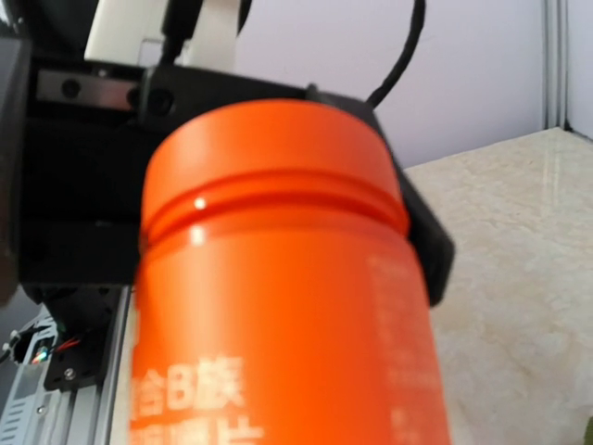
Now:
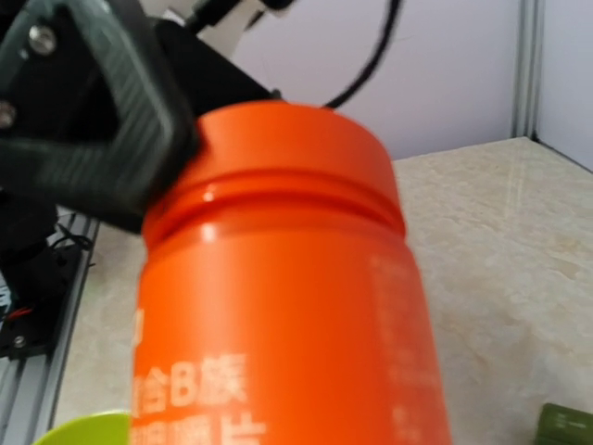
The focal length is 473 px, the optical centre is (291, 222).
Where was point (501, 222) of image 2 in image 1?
[539, 222]
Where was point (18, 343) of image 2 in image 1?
[69, 375]
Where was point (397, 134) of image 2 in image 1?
[428, 135]
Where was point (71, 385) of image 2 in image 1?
[123, 414]
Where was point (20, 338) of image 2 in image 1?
[70, 371]
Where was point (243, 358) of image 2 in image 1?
moved
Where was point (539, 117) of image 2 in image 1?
[571, 106]
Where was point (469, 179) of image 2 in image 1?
[503, 178]
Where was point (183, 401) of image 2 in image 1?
moved
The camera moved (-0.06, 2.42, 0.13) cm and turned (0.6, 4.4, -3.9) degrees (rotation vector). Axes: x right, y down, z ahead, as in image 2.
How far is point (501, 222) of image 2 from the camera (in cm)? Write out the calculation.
In image 1: (539, 222)
Lens distortion: too large to triangulate
Depth by eye: about 54.1 cm
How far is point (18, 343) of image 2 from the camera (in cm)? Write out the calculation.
In image 1: (69, 375)
Lens distortion: too large to triangulate
Depth by eye: about 42.4 cm
